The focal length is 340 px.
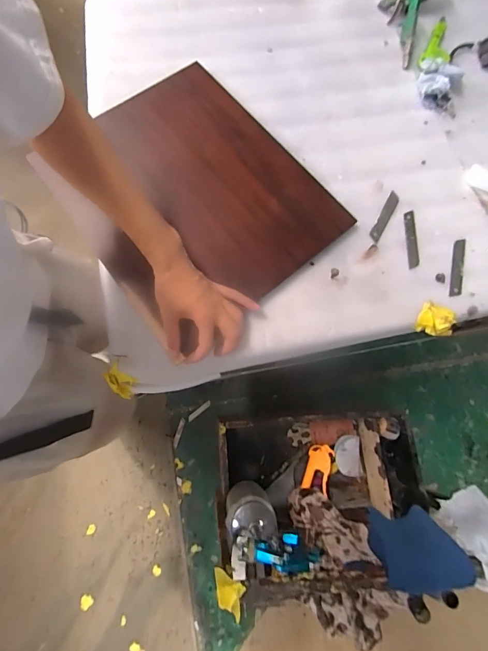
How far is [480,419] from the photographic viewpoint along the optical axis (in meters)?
1.525

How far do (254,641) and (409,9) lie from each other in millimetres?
1888

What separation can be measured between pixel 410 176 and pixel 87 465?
4.546ft

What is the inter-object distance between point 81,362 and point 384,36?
87.5 centimetres

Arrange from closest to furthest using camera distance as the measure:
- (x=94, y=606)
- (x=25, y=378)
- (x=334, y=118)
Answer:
(x=25, y=378) < (x=334, y=118) < (x=94, y=606)

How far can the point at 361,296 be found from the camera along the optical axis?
21.71 inches

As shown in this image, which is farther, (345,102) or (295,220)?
(345,102)

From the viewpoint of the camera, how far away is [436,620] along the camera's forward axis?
1.519 meters

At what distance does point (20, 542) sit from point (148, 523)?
1.530 ft

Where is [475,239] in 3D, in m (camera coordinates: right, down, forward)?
(0.365, -0.150, 0.581)

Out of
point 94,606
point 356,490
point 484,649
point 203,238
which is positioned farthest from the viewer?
point 484,649

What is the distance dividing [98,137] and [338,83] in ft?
1.708

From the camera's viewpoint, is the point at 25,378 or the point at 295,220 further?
the point at 295,220

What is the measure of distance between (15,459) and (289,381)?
3.762 ft

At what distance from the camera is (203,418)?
1424 millimetres

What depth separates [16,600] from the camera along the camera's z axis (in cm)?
133.3

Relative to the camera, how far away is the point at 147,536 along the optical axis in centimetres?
137.3

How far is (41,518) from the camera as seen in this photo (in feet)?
4.415

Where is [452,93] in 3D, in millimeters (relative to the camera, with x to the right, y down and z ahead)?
(374, -427, 594)

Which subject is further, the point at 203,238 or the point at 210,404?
the point at 210,404

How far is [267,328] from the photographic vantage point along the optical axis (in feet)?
1.715

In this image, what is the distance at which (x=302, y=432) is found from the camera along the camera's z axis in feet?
3.400

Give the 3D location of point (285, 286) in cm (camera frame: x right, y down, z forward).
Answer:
(5.9, -6.9, 53.6)
